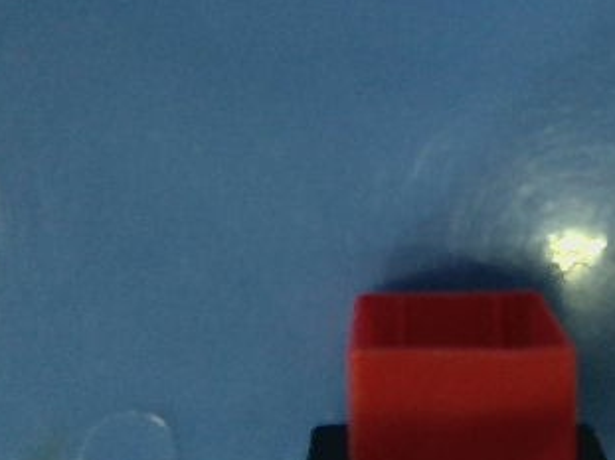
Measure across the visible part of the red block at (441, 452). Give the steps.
Real size: about 3.2 cm
Edge pixels: (350, 454), (573, 450)
Size in the image = sqrt((573 - 350)^2 + (454 - 450)^2) = 223 px
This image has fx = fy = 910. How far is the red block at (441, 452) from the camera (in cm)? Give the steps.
Depth = focal length * real size / size in the image = 910 * 3.2 / 223 = 13.1 cm
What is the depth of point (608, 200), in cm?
16.3
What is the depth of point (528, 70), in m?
0.16
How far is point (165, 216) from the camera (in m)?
0.15
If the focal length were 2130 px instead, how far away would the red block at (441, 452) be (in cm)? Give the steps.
Depth = focal length * real size / size in the image = 2130 * 3.2 / 223 = 30.6 cm
